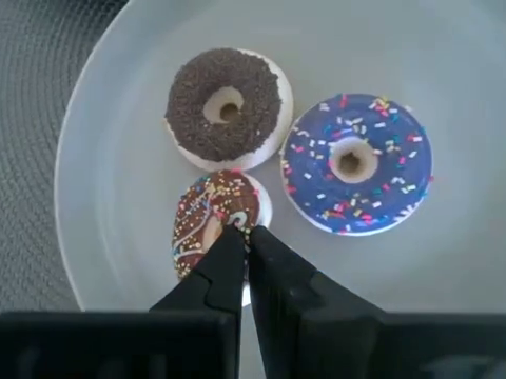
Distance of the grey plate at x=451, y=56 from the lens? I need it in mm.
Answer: 125 mm
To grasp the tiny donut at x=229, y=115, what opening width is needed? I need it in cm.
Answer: 4.9 cm
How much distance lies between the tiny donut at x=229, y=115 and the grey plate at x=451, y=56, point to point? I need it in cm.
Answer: 8.5 cm
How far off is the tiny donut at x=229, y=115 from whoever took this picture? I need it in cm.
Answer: 13.4 cm
